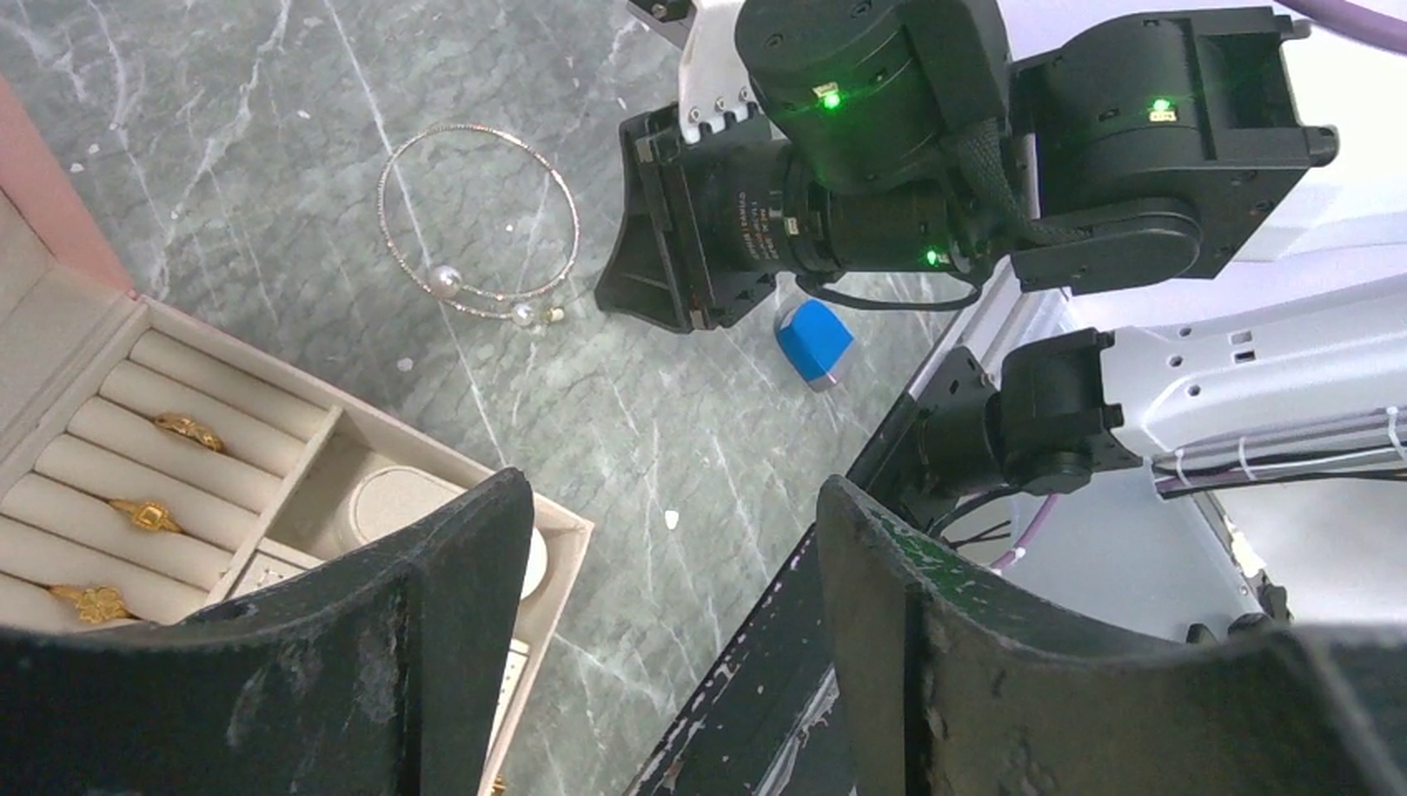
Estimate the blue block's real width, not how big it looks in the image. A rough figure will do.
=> Approximately 46 millimeters.
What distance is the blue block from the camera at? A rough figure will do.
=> Approximately 467 millimeters.
